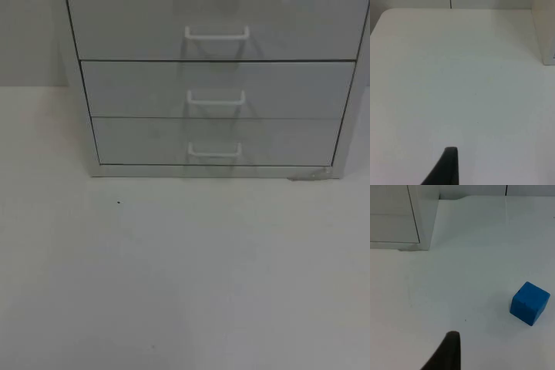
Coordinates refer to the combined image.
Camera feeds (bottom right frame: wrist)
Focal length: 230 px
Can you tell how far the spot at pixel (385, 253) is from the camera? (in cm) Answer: 56.7 cm
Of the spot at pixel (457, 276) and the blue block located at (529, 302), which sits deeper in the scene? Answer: the spot at pixel (457, 276)
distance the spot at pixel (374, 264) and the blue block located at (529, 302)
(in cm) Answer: 35.3 cm
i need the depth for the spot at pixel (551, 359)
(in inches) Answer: 15.2 in
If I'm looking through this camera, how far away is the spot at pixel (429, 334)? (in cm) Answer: 42.1 cm
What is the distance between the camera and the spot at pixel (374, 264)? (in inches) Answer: 21.4 in
